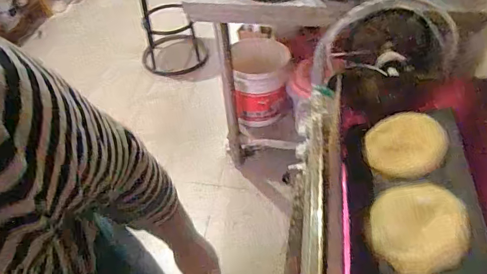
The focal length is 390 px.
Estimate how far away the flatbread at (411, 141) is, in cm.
67.0
